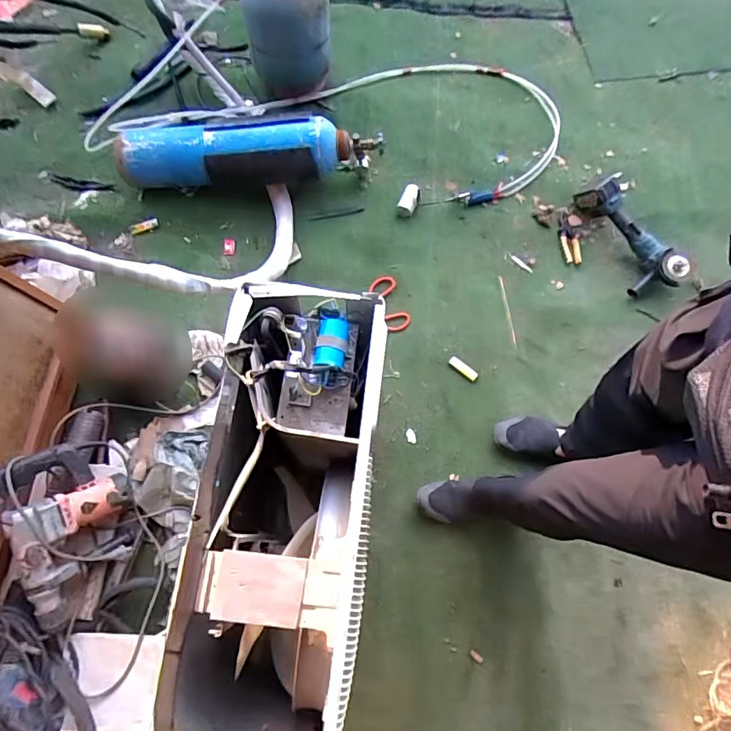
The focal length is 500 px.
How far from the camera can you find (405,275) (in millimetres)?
1454

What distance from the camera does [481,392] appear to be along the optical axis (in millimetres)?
1365

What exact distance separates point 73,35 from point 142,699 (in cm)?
205.4

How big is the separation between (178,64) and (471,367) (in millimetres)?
1328

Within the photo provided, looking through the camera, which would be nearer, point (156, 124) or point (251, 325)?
point (251, 325)

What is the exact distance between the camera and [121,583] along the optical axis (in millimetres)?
1157

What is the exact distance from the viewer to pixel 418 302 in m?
1.428

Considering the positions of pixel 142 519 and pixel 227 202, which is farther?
pixel 227 202

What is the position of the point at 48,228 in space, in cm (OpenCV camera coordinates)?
(-91.6, -39.7, 144.3)

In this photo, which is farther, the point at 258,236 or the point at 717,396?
the point at 258,236

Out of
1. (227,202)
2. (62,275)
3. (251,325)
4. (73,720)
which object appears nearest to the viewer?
(251,325)

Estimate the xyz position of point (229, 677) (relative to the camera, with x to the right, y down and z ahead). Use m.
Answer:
(-0.285, 0.655, 1.048)

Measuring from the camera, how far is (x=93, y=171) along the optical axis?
1634 mm

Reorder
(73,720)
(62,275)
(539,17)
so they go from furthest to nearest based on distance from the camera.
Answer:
(539,17) → (62,275) → (73,720)

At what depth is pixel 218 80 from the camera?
1634 millimetres

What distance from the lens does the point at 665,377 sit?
0.585m

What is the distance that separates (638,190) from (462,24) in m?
0.876

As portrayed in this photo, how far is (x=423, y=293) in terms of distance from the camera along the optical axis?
143.8 centimetres

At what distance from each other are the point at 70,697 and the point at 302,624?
0.733m

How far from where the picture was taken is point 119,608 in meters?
1.141

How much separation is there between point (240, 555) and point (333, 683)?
8.67 inches

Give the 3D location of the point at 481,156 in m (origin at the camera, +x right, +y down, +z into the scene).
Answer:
(0.371, -0.669, 1.601)

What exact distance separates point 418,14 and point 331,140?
2.668ft
